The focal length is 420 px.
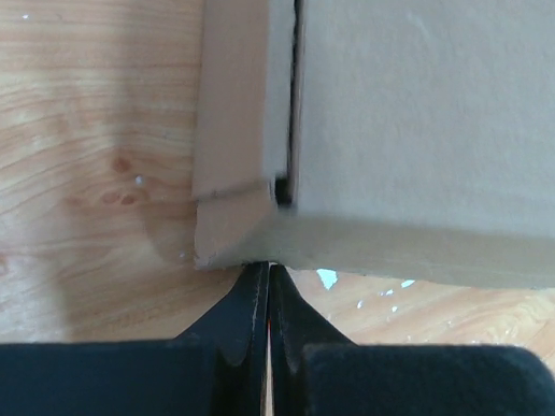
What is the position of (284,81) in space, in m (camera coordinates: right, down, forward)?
(0.001, -0.025, 0.083)

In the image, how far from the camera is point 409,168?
0.088 metres

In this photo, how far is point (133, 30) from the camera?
135mm

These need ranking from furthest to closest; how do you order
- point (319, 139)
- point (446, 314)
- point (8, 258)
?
point (446, 314)
point (8, 258)
point (319, 139)

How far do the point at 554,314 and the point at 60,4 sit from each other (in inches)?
10.29

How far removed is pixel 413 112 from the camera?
0.090 meters

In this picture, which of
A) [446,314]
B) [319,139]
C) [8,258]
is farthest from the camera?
[446,314]

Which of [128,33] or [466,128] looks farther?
[128,33]

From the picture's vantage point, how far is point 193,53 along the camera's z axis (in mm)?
143

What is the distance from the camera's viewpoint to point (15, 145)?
0.396 ft

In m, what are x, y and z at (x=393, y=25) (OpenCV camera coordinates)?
(0.025, -0.040, 0.092)

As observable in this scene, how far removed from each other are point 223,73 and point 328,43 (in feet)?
0.125

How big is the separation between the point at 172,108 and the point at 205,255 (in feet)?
0.165

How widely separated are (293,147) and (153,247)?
75 millimetres

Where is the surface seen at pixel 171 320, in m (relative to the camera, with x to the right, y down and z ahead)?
(-0.036, 0.038, 0.139)

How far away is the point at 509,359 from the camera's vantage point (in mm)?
34

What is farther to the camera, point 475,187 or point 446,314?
point 446,314

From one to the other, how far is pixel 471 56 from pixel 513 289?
152 millimetres

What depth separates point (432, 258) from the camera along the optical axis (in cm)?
12.7

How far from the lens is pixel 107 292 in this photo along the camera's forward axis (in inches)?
5.15

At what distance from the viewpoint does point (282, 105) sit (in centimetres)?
8.3

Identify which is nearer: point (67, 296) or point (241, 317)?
point (241, 317)

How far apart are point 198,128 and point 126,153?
24 mm
